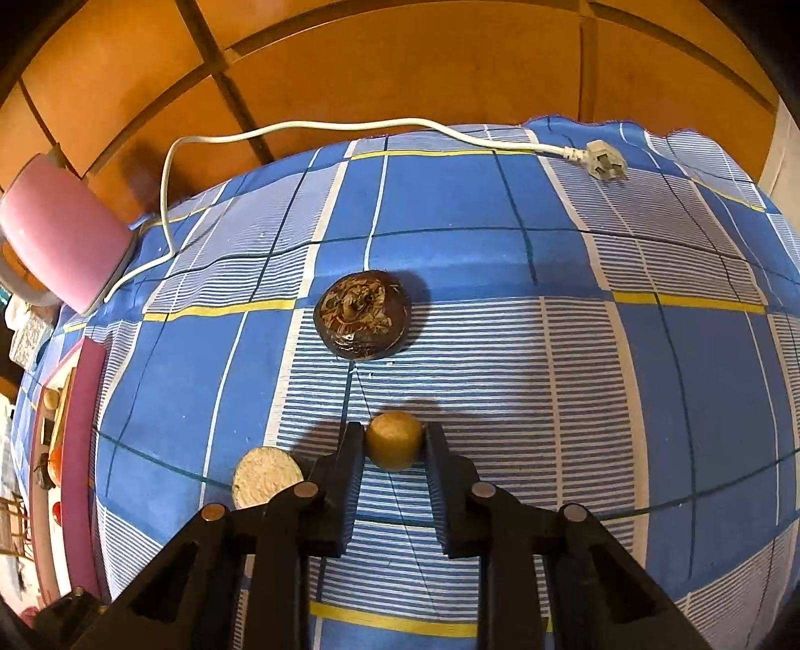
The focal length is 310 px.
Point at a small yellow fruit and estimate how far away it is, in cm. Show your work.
Position in the image: (393, 432)
Edge pixels: (394, 410), (394, 471)
Span in the image = 471 − 410 = 61 px
Physical span ≈ 2.4 cm
Distance = focal length × physical span ÷ span in the image = 310 × 2.4 ÷ 61 = 12.2 cm
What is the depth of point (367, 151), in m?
0.23
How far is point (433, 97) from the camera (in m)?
0.23
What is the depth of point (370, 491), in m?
0.12
